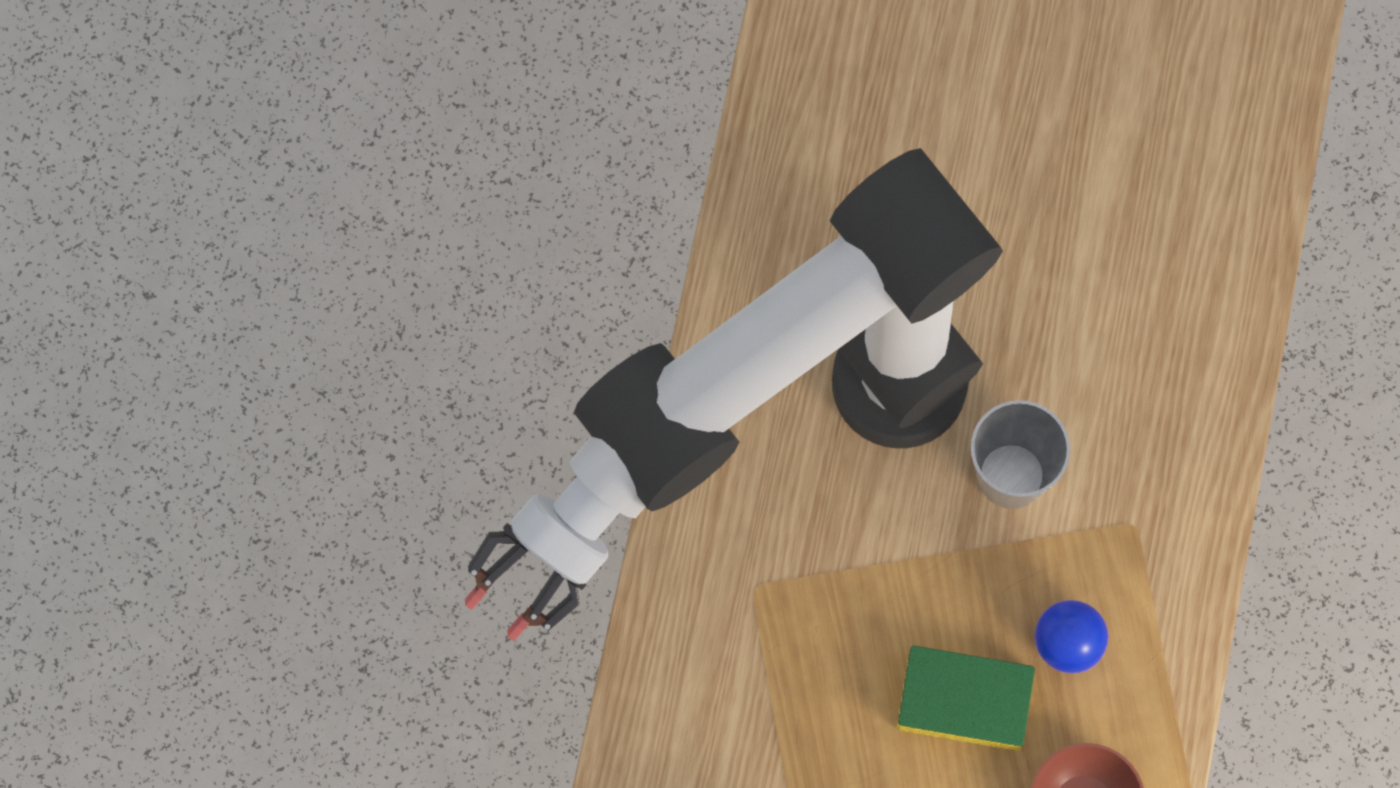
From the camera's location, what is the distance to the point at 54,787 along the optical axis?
399.4cm

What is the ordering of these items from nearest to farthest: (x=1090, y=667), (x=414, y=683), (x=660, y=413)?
1. (x=660, y=413)
2. (x=1090, y=667)
3. (x=414, y=683)

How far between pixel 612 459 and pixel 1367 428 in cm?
129.7

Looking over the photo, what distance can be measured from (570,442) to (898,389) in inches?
33.66

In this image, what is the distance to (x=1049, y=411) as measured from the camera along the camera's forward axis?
3.342 m

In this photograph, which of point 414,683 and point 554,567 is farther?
point 414,683

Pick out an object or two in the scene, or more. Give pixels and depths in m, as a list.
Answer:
- ball (1071, 636): 3.327 m
- cup (1019, 452): 3.436 m

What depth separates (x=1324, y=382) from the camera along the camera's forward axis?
4108mm

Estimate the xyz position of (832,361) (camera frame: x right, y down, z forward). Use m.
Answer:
(0.124, -0.030, 3.464)

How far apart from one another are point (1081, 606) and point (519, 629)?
53.5 cm

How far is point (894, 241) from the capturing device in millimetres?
2945

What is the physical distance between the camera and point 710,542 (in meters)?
3.419

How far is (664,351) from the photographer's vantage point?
3.104m

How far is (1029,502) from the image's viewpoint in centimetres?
339.8

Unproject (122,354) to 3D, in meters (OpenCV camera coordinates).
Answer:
(-0.644, -0.044, 4.120)

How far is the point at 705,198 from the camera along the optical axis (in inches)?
138.03

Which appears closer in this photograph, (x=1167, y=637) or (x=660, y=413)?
(x=660, y=413)

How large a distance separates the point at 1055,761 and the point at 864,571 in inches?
9.82
